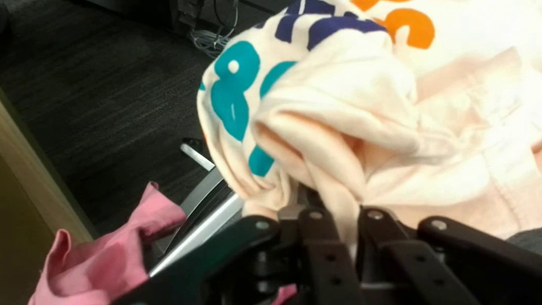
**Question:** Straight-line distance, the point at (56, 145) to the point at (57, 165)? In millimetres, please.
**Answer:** About 62 mm

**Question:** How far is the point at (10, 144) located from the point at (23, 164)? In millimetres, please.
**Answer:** About 30 mm

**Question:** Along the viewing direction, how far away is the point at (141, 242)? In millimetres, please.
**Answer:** About 223 mm

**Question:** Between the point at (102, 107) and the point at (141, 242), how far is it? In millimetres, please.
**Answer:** About 1072 mm

